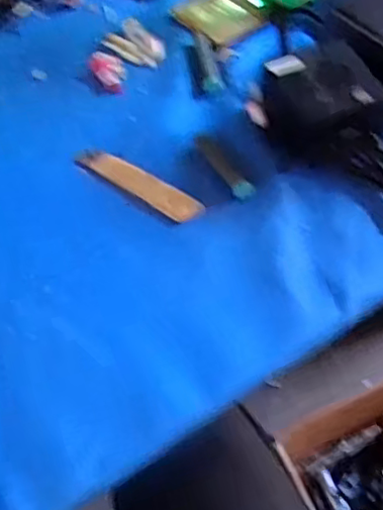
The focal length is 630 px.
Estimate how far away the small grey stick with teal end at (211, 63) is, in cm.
54.5
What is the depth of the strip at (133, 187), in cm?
47.4
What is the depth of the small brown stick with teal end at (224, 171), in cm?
48.8
